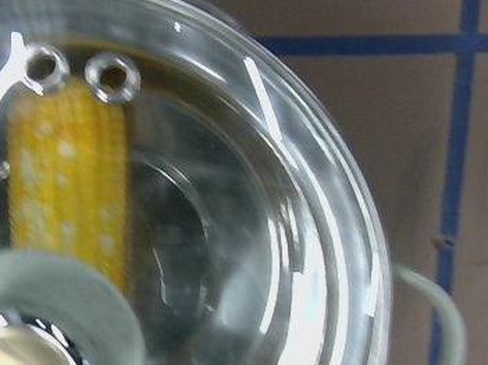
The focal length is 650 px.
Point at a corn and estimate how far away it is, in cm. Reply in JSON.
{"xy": [68, 146], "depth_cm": 25.8}
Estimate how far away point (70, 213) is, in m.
0.264
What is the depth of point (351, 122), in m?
0.348
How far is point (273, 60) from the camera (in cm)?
21.5
